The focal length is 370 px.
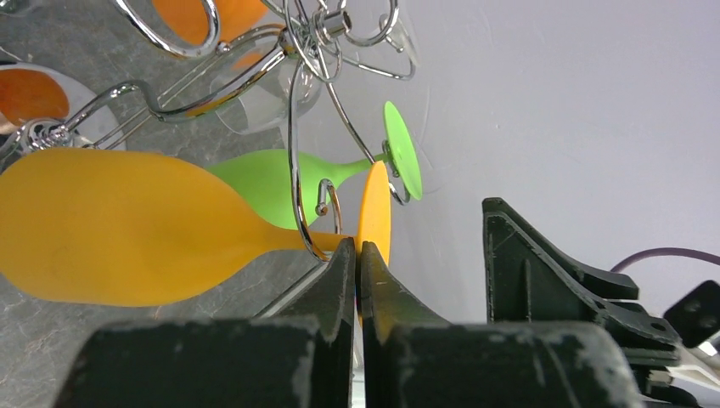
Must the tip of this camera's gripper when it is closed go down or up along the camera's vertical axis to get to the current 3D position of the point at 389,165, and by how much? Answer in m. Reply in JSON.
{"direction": "up", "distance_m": 0.046}

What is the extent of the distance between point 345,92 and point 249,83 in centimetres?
44.8

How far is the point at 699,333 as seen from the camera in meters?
0.227

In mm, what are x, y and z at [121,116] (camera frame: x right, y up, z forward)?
(-280, 101, 417)

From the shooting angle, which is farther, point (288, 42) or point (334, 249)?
point (288, 42)

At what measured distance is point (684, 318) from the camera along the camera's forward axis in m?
0.240

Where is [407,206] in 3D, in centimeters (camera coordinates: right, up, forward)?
(7.3, -0.2, 65.4)

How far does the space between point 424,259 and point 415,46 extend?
363mm

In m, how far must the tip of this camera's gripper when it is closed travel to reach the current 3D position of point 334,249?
0.012

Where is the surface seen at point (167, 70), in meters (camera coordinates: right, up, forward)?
(-0.260, 0.177, 0.478)

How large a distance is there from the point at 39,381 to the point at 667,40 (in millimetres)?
770

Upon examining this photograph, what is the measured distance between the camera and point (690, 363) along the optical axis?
218mm

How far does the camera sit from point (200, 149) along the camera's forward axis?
1.672ft

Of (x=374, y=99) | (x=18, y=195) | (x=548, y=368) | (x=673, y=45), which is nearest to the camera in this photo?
(x=548, y=368)

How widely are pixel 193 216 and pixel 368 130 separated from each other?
1.667 feet

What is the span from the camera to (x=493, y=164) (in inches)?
22.71

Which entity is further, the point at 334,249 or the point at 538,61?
the point at 538,61

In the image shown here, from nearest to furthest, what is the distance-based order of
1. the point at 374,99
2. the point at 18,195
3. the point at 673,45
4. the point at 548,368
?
the point at 548,368, the point at 18,195, the point at 673,45, the point at 374,99

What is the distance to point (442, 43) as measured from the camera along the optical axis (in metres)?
0.559

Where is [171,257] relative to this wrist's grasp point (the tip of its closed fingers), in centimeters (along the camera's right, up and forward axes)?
(-8.2, -0.4, 0.8)

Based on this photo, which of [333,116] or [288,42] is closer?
[288,42]

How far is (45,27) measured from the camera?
36.2 centimetres

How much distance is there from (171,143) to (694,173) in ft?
2.243

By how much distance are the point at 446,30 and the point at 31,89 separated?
19.87 inches

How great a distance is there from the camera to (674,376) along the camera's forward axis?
0.218 meters

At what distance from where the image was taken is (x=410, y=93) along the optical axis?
598mm

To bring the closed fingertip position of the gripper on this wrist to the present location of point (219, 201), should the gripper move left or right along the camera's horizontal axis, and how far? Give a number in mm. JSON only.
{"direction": "left", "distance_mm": 65}
